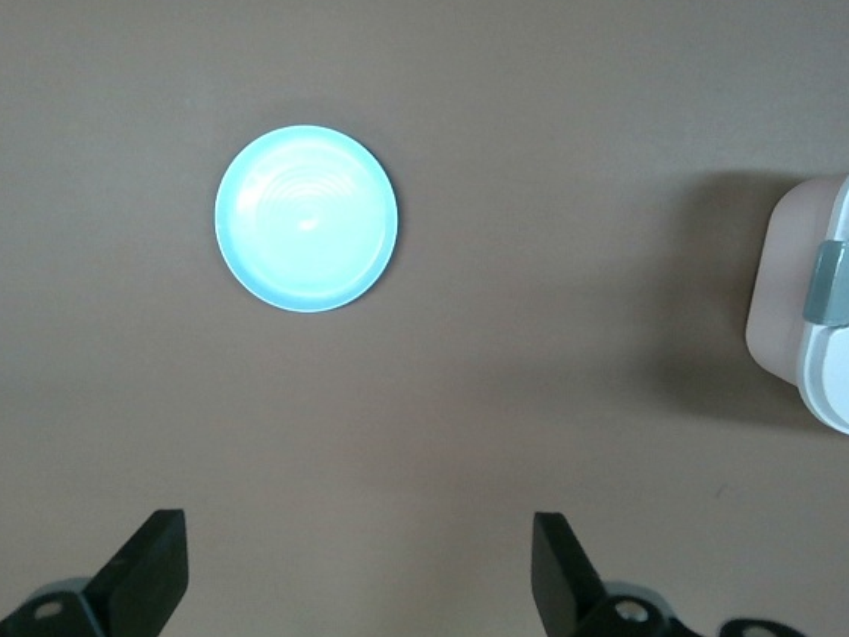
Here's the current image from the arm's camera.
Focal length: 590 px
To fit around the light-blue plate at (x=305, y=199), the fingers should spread 18 cm.
